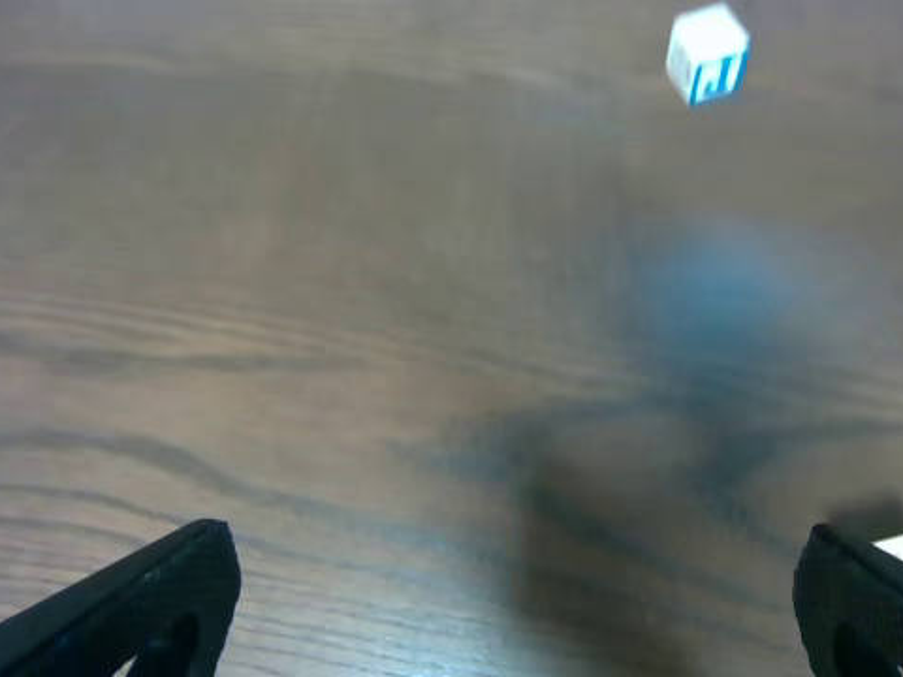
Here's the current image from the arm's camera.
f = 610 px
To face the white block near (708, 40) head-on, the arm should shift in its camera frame up.
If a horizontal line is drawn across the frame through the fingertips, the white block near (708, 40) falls above it.
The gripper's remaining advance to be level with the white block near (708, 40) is 28 cm.
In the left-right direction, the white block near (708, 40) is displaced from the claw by 10 cm to the right.
